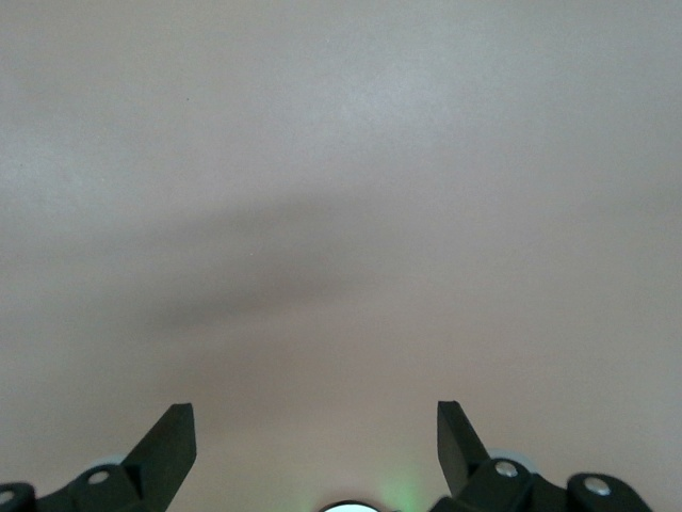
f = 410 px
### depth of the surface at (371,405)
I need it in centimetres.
approximately 64.1 centimetres

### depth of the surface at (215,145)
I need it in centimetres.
approximately 53.1 centimetres

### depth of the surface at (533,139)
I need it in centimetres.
approximately 54.1 centimetres

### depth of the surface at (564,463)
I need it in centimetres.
approximately 68.1 centimetres

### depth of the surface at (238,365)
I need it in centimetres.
approximately 61.6 centimetres

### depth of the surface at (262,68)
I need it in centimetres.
approximately 50.8 centimetres

